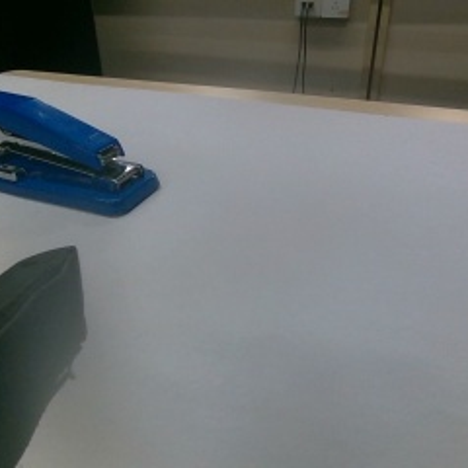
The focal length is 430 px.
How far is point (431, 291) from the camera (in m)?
0.200
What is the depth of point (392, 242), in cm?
23.2
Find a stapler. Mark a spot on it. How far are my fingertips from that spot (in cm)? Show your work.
Where the fingertips would meet: pixel (276, 258), depth ≈ 11.2 cm
Stapler: pixel (55, 162), depth ≈ 28.1 cm
Ahead = object depth - fingertip depth = 28.1 - 11.2 = 16.9 cm
Right of the fingertips ≈ -13.3 cm
Down from the fingertips ≈ -5.3 cm
Straight-line distance = √(ahead² + right² + down²) = √(16.9² + (-13.3)² + (-5.3)²) = 22.1 cm
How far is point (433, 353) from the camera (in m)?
0.172
